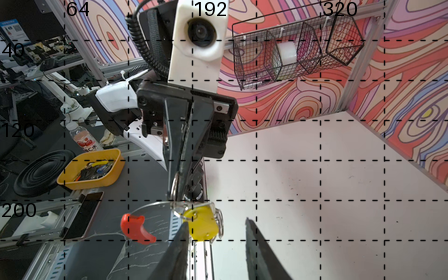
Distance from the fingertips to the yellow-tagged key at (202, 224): one inch.
